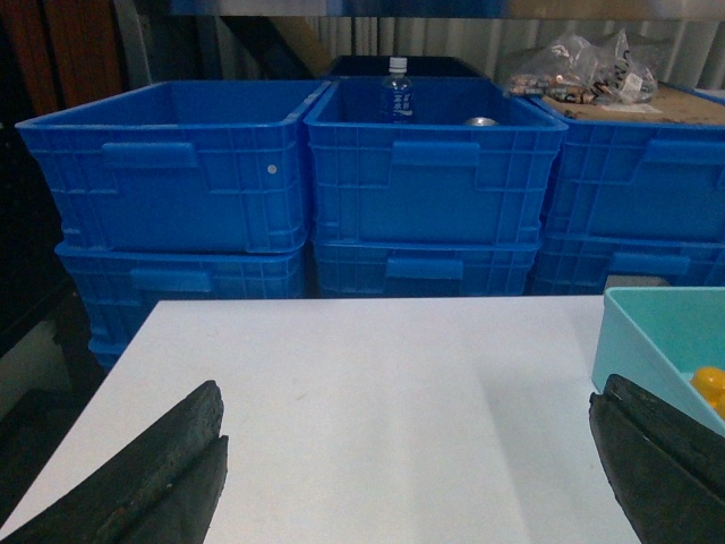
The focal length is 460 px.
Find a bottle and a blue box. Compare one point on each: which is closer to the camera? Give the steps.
Bottle: pixel (397, 93), depth ≈ 82.7 cm
Blue box: pixel (189, 167), depth ≈ 51.9 cm
Depths: 51.9 < 82.7
Closer: blue box
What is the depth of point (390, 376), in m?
0.472
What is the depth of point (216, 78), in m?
1.149
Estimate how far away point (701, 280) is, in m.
0.669
